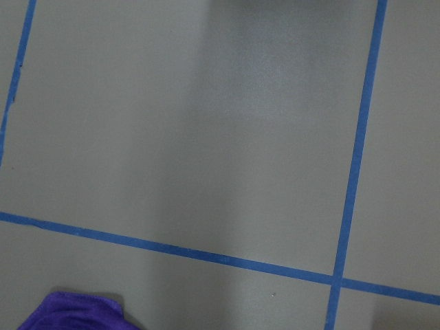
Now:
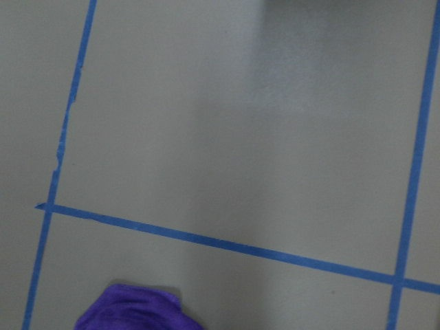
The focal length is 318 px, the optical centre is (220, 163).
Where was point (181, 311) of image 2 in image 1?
[124, 318]
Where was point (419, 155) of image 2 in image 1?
[359, 156]
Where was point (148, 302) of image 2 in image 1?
[89, 309]
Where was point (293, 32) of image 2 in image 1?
[238, 33]
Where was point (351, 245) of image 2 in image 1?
[293, 246]
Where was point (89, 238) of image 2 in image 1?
[28, 245]
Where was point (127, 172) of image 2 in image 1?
[68, 176]
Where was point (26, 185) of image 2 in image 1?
out of view
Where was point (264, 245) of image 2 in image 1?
[208, 248]
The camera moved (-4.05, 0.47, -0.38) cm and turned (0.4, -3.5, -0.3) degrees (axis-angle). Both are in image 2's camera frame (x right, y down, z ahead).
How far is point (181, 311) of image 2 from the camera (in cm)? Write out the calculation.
In image 1: (124, 318)
Lens distortion: small
Without the rotation = (124, 318) rotated by (-0.4, 3.5, 0.3) degrees = (144, 318)
Disparity in x = 144 − 181 = -37 px
Pixels from centre = 144 − 220 = -76 px
Depth = (focal length × move right − pixels from centre × move ahead) ÷ disparity = (318 × (-4.05) − (-76) × (-0.38)) ÷ (-37) = (-1287.9 − 28.88) ÷ (-37) = -1316.78 ÷ (-37) = 35.6 cm
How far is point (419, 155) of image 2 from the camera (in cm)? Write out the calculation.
In image 1: (359, 156)
Lens distortion: small
Without the rotation = (359, 156) rotated by (-0.4, 3.5, 0.3) degrees = (383, 159)
Disparity in x = 383 − 419 = -36 px
Pixels from centre = 383 − 220 = 163 px
Depth = (focal length × move right − pixels from centre × move ahead) ÷ disparity = (318 × (-4.05) − 163 × (-0.38)) ÷ (-36) = (-1287.9 − (-61.94)) ÷ (-36) = -1225.96 ÷ (-36) = 34.1 cm
